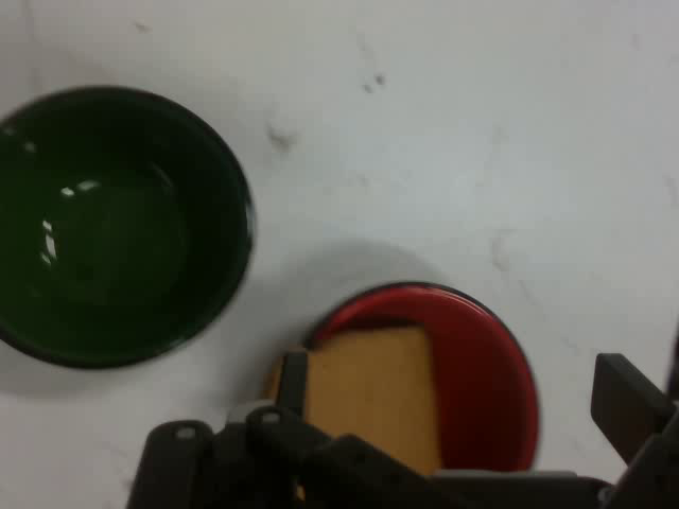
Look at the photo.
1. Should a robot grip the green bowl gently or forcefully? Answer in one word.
Gently
2. Distance of point <211, 56> from the lens (cm)? Format: JSON
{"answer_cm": 40.6}
3. How far back from the lens is the spot at <371, 393> (cm)? Format: JSON
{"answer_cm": 33.9}
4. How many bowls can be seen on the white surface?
Two bowls
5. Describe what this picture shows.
A black robot gripper is above a white, marked surface with an empty green bowl and a red bowl that has a flat, tan object in or over it.
6. What is the depth value of point <134, 414> (cm)? Format: JSON
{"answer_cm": 37.1}
7. Estimate depth: the green bowl at <107, 223>. I need it in cm. Format: JSON
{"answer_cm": 37.0}
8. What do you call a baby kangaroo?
A joey
